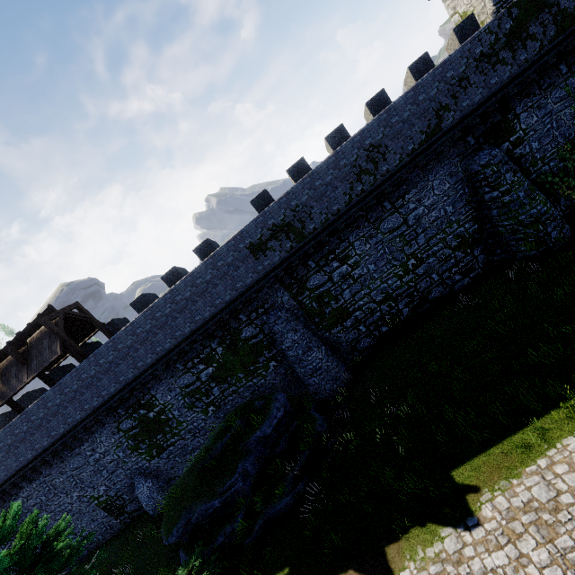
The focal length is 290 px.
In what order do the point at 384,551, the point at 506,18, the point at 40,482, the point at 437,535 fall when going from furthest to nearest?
the point at 40,482, the point at 506,18, the point at 384,551, the point at 437,535

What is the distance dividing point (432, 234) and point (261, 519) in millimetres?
15927

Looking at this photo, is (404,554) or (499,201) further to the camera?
(499,201)

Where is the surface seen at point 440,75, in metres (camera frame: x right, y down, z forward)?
(6.97, -9.67, 13.08)

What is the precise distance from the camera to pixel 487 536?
24.8 feet

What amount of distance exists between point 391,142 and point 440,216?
15.7ft

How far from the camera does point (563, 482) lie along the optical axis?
7418 mm

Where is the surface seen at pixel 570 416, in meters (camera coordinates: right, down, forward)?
(8.37, 3.80, 8.48)

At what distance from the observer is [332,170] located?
14047mm

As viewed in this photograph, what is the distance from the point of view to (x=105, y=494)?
19812 millimetres

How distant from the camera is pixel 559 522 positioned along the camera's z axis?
6922mm

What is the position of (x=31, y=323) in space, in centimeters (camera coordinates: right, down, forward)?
(-1598, 227, 1797)

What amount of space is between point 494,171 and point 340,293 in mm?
9543

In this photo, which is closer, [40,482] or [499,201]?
[499,201]

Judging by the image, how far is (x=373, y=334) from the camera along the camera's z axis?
1716cm

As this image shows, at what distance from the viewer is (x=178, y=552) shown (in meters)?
14.7

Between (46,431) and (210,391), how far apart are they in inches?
406

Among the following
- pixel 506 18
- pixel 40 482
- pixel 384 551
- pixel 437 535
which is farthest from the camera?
pixel 40 482

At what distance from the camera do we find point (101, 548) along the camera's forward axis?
45.5ft

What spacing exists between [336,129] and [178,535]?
2289 cm

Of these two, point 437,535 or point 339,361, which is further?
point 339,361

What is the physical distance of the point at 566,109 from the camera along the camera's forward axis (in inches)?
556

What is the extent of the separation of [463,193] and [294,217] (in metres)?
8.98
